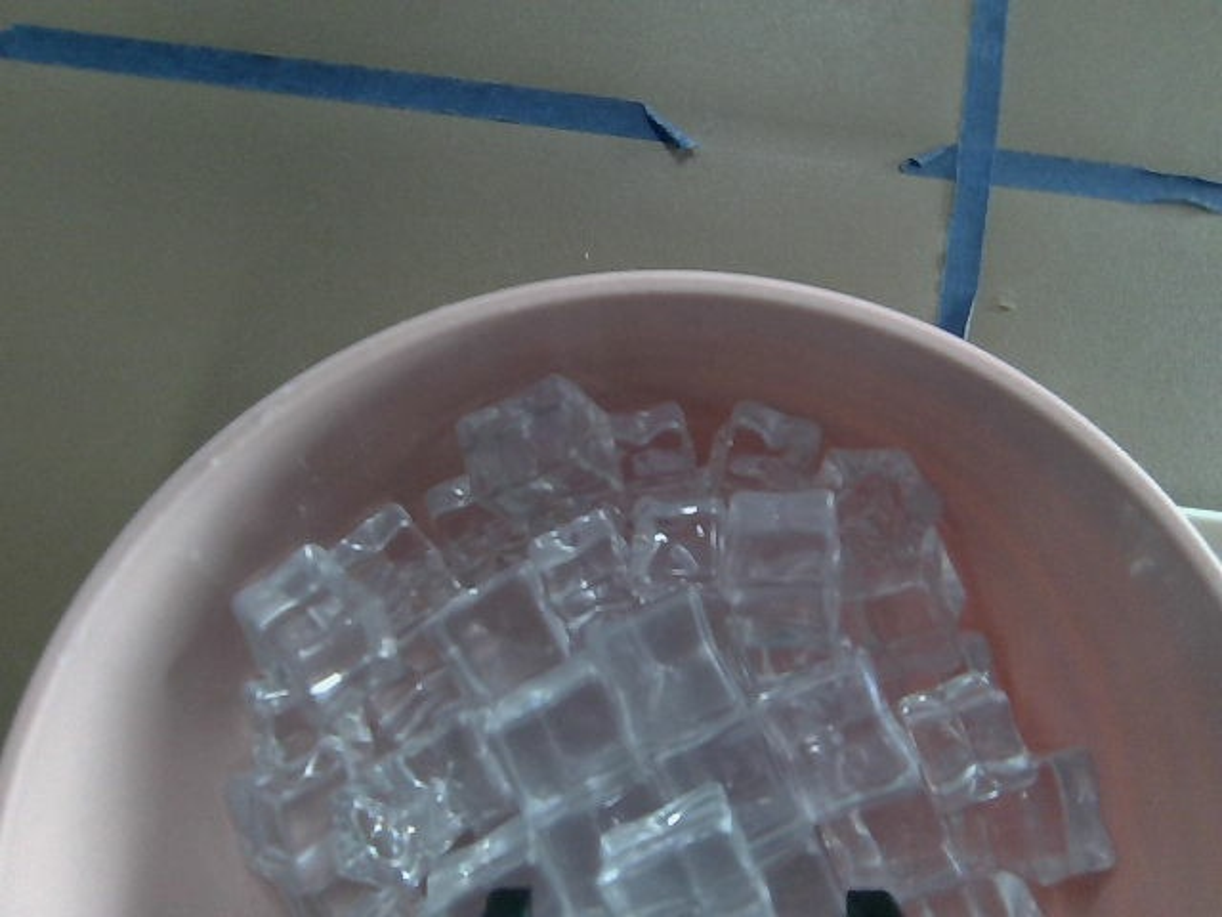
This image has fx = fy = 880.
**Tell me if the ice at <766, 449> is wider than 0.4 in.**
yep

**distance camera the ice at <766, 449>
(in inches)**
about 7.0 in

